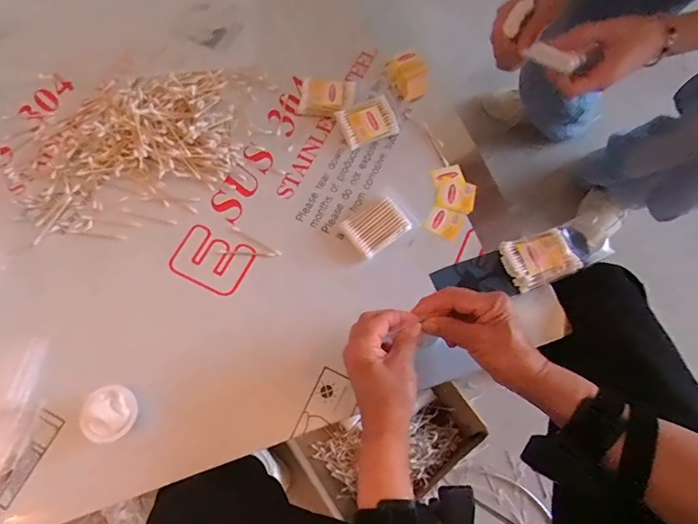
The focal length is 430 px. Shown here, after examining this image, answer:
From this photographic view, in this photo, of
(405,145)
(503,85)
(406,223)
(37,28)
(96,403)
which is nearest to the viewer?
(96,403)

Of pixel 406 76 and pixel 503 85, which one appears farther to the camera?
pixel 503 85

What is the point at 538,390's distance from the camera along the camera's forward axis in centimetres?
37.8

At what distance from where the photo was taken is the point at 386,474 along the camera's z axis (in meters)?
0.350

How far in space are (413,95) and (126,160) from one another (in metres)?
0.400

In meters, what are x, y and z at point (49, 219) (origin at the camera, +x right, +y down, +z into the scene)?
(-0.376, -0.054, 0.538)

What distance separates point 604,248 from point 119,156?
2.023 ft

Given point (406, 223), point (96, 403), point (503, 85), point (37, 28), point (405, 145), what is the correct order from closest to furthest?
point (96, 403), point (406, 223), point (405, 145), point (37, 28), point (503, 85)

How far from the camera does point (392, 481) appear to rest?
34.7 centimetres

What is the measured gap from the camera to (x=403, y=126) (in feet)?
1.928

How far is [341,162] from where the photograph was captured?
57.6 centimetres

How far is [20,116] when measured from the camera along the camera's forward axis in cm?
58.9

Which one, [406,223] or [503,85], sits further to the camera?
[503,85]

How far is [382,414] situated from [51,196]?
1.626 ft

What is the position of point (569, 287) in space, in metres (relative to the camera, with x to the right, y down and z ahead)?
(0.261, 0.030, 0.506)

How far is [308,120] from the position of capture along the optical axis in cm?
59.4

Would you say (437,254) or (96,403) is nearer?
(96,403)

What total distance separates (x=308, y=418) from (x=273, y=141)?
0.358 metres

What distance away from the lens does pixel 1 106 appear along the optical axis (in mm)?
589

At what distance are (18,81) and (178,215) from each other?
0.325 meters

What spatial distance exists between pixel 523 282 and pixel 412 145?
230 millimetres

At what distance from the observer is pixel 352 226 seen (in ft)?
1.722

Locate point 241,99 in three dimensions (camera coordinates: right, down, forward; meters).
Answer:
(-0.151, -0.229, 0.604)
